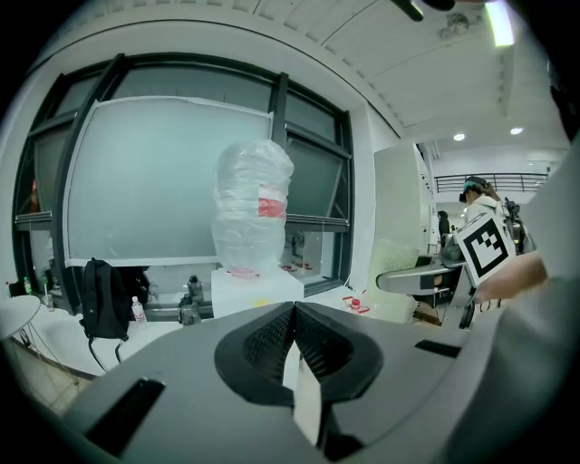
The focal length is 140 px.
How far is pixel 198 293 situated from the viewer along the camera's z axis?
37.69 inches

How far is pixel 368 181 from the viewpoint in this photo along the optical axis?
1.295 meters

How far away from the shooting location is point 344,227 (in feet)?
4.684

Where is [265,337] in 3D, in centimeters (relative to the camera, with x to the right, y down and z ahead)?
(-1.6, 6.3, 7.0)

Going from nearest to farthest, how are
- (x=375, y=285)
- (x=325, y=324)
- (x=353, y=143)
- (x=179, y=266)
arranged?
(x=325, y=324) < (x=375, y=285) < (x=179, y=266) < (x=353, y=143)

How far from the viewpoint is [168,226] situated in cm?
71.7

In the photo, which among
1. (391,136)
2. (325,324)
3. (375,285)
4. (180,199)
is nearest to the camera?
(325,324)

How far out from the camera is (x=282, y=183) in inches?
17.30

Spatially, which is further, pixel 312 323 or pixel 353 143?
pixel 353 143

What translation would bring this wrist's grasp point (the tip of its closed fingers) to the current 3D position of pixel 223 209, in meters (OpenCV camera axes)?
(-0.211, -0.121, 0.268)

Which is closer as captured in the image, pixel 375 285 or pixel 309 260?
pixel 375 285

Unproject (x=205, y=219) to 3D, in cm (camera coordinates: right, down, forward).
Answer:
(-59.0, -8.8, 84.2)

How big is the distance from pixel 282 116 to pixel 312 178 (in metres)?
0.655

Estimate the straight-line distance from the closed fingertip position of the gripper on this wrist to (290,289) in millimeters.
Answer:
351

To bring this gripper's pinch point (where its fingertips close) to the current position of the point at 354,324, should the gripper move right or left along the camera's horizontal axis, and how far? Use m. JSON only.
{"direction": "right", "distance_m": 0.029}

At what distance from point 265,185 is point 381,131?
2009mm

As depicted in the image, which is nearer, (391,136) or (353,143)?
(353,143)

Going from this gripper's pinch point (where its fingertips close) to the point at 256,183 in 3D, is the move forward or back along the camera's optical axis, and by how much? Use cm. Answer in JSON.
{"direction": "forward", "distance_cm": 27.4}

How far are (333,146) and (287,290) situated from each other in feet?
4.765

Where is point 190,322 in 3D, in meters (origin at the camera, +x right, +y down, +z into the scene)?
(-0.607, 0.540, 0.624)

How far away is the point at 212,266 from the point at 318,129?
184.0 cm

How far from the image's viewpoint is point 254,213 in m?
0.387

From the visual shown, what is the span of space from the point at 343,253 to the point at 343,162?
1.079 meters

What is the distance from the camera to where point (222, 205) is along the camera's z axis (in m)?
0.379

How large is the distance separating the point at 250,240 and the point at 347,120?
2.006 metres

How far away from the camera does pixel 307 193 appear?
1359 mm

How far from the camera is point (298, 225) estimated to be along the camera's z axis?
1131 mm
